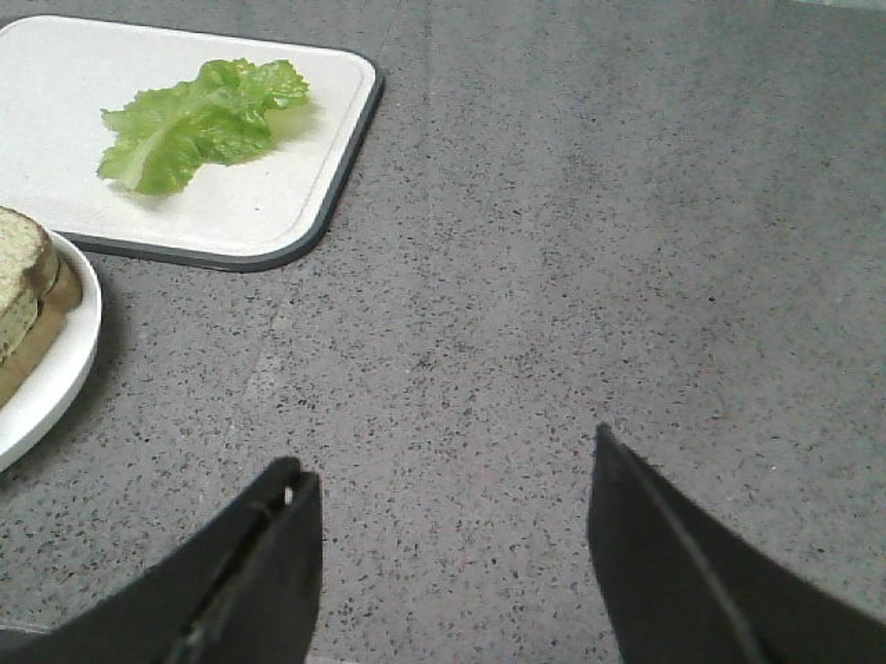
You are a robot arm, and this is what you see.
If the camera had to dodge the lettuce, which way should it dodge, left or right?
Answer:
Right
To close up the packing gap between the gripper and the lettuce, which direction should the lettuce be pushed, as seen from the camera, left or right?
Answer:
Right
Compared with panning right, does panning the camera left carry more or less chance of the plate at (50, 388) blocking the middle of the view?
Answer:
More
